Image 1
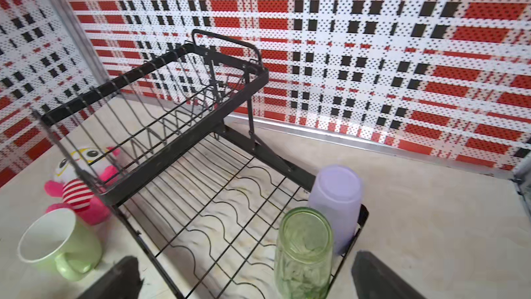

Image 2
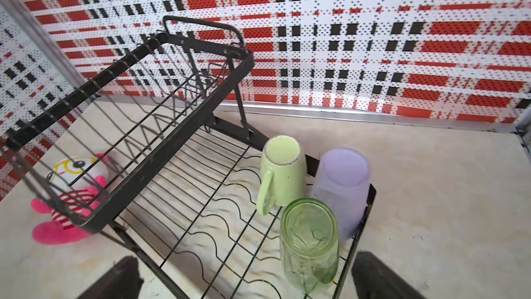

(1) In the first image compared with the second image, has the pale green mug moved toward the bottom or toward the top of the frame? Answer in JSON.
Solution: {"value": "toward the bottom"}
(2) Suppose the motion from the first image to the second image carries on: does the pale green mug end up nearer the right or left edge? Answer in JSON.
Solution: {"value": "right"}
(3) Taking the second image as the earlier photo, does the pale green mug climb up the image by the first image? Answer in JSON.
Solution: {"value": "no"}
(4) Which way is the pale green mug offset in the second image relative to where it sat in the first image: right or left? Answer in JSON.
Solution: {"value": "right"}
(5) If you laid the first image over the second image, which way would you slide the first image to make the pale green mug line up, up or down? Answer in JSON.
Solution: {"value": "up"}
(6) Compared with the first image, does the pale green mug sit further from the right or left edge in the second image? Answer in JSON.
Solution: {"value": "left"}
